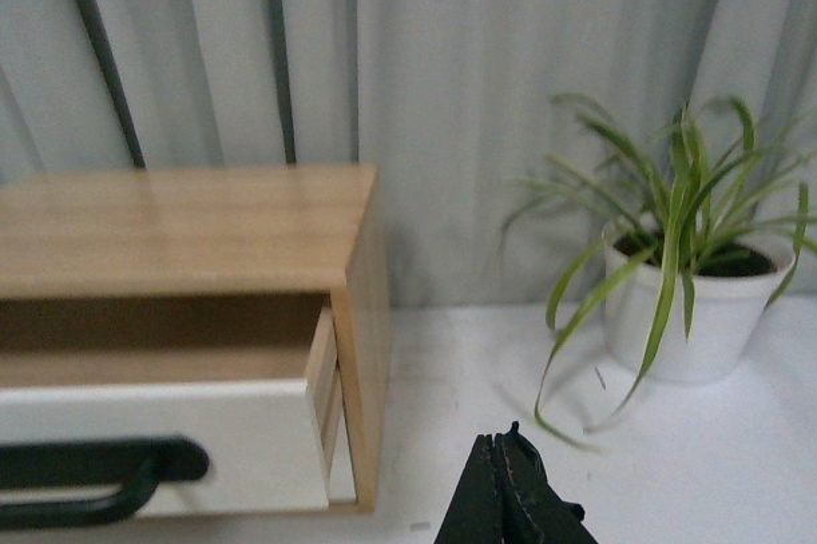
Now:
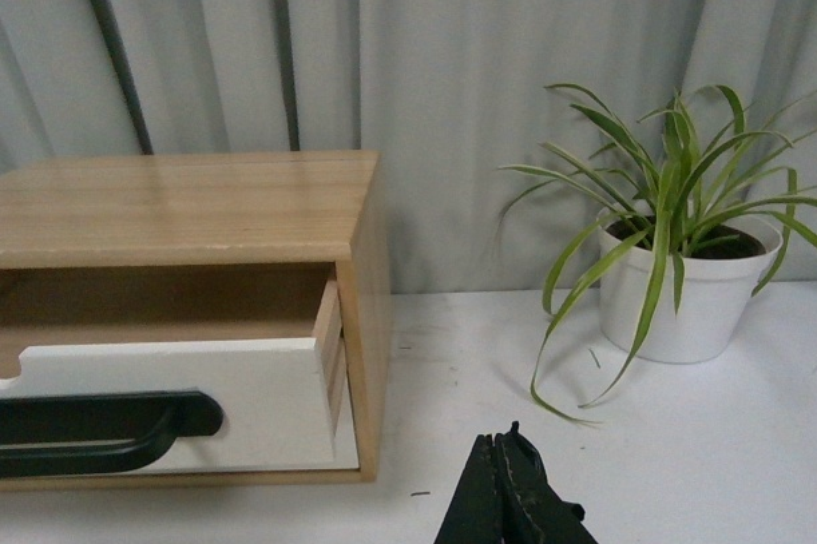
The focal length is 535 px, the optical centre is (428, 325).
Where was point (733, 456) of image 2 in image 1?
[746, 485]
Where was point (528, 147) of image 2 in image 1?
[532, 160]
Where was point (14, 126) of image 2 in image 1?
[0, 138]
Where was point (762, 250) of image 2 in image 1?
[773, 268]
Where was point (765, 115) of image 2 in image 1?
[776, 128]
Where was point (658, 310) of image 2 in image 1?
[667, 331]
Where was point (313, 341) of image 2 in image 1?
[305, 383]
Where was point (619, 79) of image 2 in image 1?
[626, 90]
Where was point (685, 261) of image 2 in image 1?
[694, 280]
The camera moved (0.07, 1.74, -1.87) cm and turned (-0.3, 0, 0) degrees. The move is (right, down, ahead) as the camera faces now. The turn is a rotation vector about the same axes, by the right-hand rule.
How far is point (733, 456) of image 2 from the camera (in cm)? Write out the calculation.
Same point in image 1: (746, 485)
Lens distortion: small
Without the rotation = (746, 485) rotated by (0.3, 0, 0) degrees = (746, 482)
Disparity in y = 482 - 456 = 26 px
Pixels from centre = 482 - 325 = 157 px
Depth = (focal length * move down - pixels from centre * move ahead) / disparity = (535 * 1.74 - 157 * (-1.87)) / 26 = (930.9 - (-293.59)) / 26 = 1224.49 / 26 = 47.1 cm
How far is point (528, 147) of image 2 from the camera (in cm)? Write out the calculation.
Same point in image 1: (532, 160)
Lens distortion: small
Without the rotation = (532, 160) rotated by (0.3, 0, 0) degrees = (532, 157)
Disparity in y = 157 - 147 = 10 px
Pixels from centre = 157 - 325 = -168 px
Depth = (focal length * move down - pixels from centre * move ahead) / disparity = (535 * 1.74 - (-168) * (-1.87)) / 10 = (930.9 - 314.16) / 10 = 616.74 / 10 = 61.7 cm
